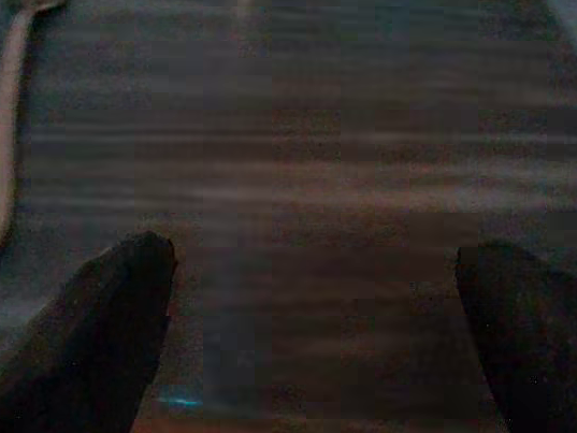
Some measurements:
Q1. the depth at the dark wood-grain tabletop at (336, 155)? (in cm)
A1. 14.9 centimeters

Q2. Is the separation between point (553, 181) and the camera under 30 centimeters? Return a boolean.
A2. True

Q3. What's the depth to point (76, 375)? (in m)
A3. 0.059 meters

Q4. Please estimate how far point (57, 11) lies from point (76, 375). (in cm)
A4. 17.5 centimeters

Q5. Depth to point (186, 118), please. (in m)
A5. 0.152 meters

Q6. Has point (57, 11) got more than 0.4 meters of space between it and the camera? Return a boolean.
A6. False

